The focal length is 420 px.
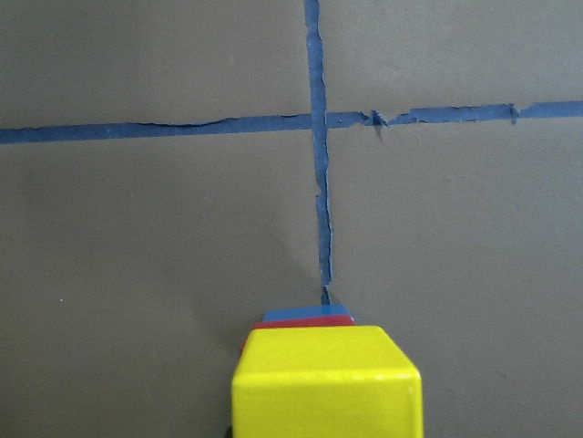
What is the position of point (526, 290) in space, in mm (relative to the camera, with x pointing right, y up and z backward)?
(150, -44, -272)

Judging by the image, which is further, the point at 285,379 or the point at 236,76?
the point at 236,76

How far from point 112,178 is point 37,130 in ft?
0.188

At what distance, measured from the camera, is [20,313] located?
0.268 meters

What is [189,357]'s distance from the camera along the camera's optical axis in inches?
10.55

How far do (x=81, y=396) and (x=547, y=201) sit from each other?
0.322 metres

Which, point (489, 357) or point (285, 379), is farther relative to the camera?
point (489, 357)

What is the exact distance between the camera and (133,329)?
0.268 metres

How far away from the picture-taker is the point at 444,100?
0.904ft

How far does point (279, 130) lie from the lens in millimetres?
274

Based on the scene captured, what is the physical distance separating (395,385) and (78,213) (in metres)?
0.225

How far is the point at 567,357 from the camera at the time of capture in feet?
0.886

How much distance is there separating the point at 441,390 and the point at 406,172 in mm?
140

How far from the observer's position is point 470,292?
0.889 feet

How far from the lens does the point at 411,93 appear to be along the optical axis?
275mm

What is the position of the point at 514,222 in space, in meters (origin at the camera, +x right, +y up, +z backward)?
(0.143, 0.000, -0.273)

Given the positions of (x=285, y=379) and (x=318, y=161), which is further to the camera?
(x=318, y=161)

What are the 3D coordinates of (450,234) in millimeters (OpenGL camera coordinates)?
(102, -8, -272)

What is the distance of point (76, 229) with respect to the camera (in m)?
0.270

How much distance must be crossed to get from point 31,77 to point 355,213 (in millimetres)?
228

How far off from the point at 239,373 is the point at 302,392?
0.84 inches
